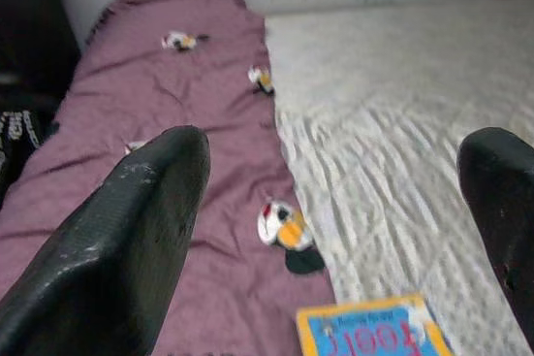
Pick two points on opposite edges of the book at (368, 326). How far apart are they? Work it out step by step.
Actual span ≈ 16.1 cm
Edge pixels: (298, 326), (438, 326)
Apparent span = 438 - 298 = 140 px
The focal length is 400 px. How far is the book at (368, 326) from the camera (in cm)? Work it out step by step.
Distance from the camera = focal length × actual span / apparent span = 400 × 16.1 / 140 = 46.0 cm
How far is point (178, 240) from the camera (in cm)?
8.3
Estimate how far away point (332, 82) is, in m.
0.956
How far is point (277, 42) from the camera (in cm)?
118.3
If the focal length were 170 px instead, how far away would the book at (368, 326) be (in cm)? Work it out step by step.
Distance from the camera = focal length × actual span / apparent span = 170 × 16.1 / 140 = 19.6 cm
